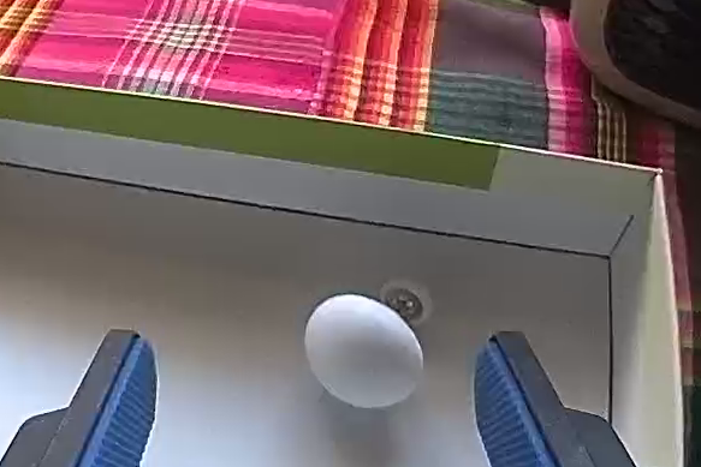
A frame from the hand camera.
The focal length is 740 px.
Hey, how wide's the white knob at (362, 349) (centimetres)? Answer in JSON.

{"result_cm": 2.6}

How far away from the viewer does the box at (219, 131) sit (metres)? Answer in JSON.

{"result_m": 0.171}

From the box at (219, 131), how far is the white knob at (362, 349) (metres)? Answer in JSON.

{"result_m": 0.061}

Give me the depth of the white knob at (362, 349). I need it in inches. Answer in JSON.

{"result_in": 5.6}

